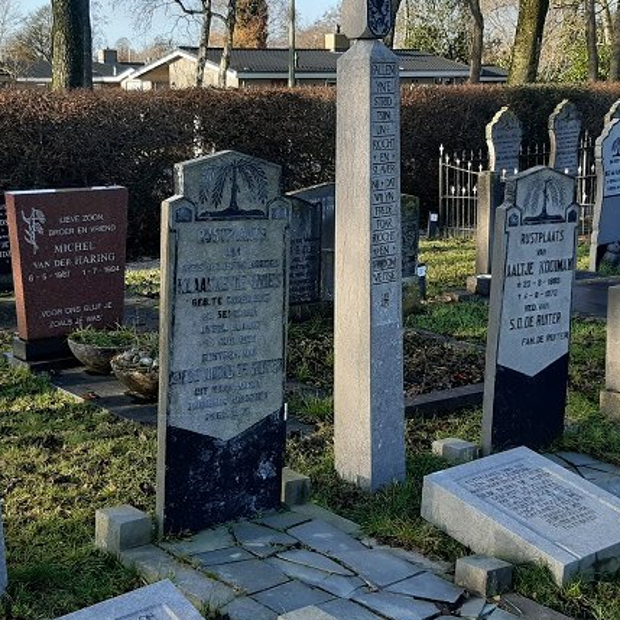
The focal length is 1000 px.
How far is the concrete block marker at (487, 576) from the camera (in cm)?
462.9
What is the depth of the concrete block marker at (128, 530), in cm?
505.9
